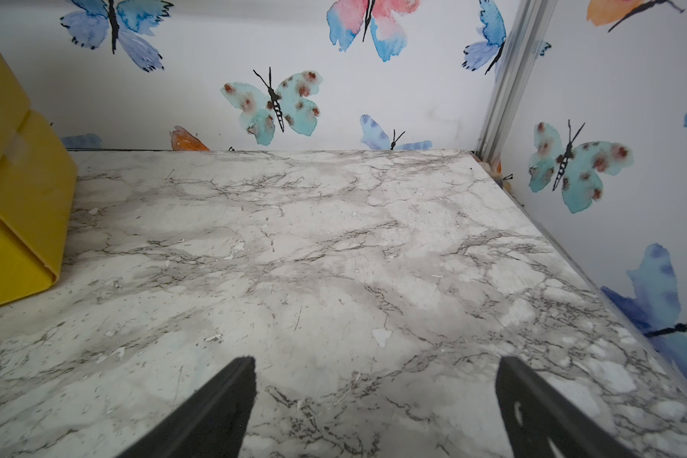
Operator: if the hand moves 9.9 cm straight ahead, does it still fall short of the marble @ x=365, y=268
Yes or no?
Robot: yes
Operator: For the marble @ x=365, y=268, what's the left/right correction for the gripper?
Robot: left by 0.5 cm
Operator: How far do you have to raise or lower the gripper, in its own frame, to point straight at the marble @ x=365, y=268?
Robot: down by 5.6 cm
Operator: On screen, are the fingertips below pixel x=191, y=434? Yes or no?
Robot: no
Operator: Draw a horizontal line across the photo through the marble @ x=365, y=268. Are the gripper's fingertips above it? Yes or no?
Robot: no
